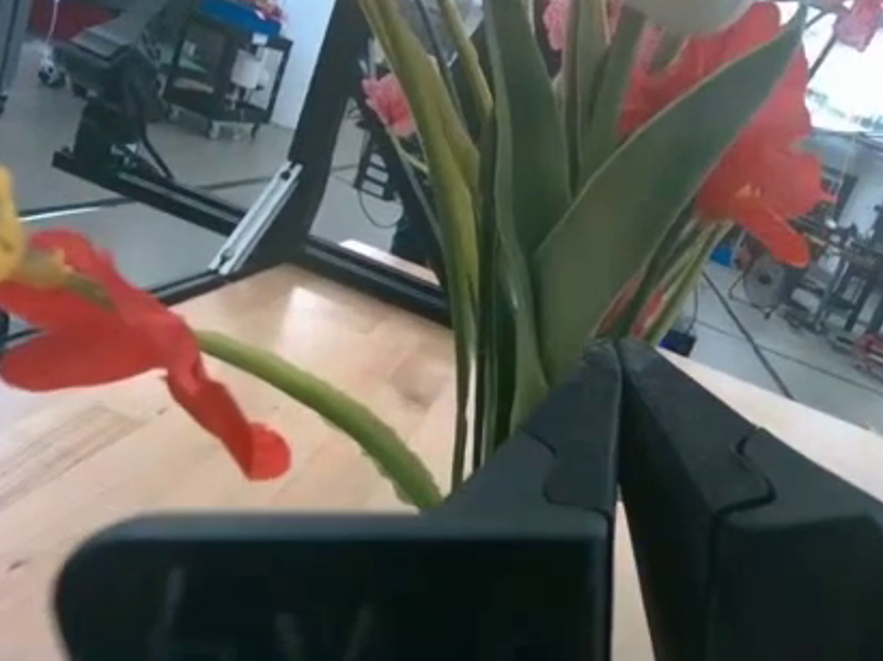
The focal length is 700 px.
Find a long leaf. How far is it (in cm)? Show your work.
Location: (593, 255)
Edges: (614, 156), (684, 207)
Size in pixels = sqrt((684 - 614)^2 + (207 - 156)^2) = 87 px
Physical size: about 1.4 cm
Depth = focal length * physical size / size in pixels = 700 * 1.4 / 87 = 11.3 cm
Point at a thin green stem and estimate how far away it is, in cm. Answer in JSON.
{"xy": [390, 459], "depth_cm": 12.1}
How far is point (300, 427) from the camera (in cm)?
47.2
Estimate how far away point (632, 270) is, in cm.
12.0
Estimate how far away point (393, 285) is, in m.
0.78
